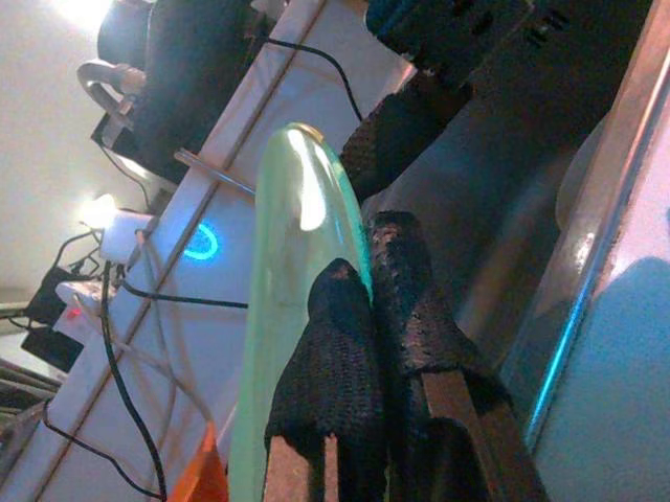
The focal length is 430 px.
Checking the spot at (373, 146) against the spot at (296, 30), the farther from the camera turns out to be the spot at (296, 30).
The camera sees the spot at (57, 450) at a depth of twenty inches.
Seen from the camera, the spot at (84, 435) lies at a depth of twenty-one inches.
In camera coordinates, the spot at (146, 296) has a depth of twenty-one inches.
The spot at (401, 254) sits three inches from the camera.
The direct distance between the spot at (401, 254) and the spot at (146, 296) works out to twenty-one inches.
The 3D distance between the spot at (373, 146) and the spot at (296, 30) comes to twenty inches.
